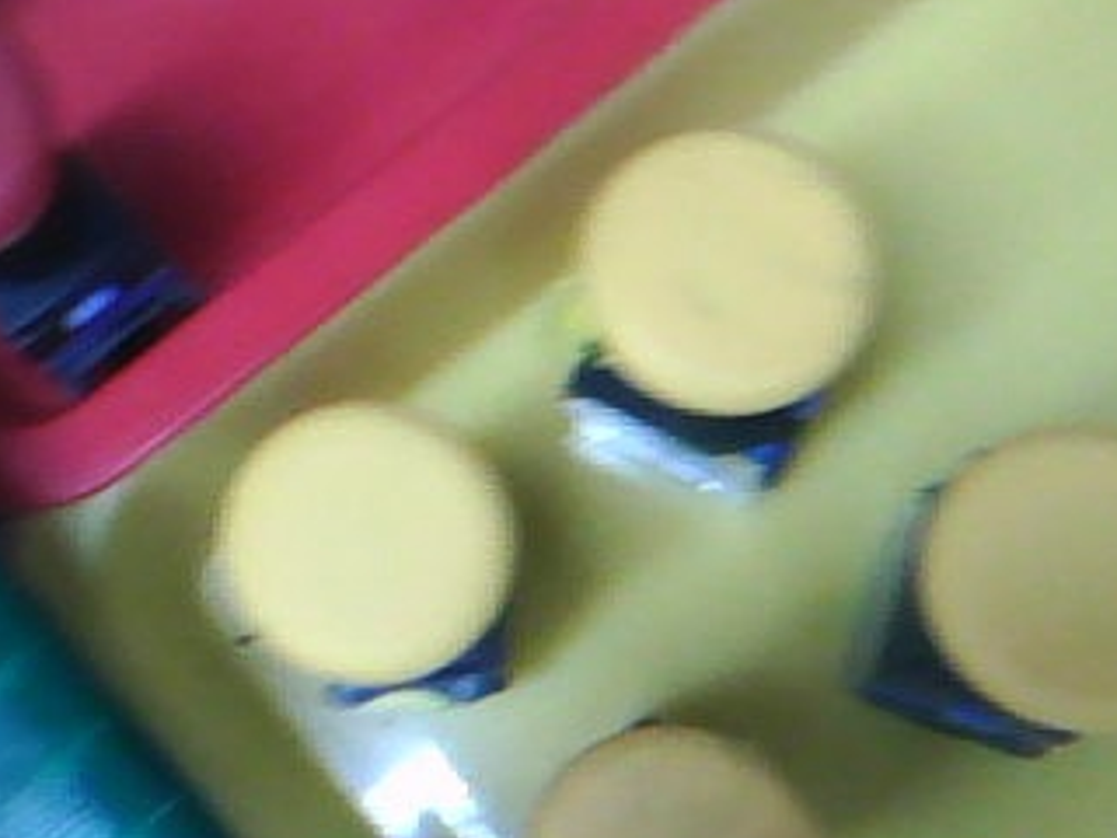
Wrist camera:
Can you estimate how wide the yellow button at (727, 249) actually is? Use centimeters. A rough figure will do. Approximately 4cm.
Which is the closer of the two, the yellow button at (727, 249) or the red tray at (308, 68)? The yellow button.
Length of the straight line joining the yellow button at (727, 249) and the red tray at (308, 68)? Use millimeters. Approximately 116mm.
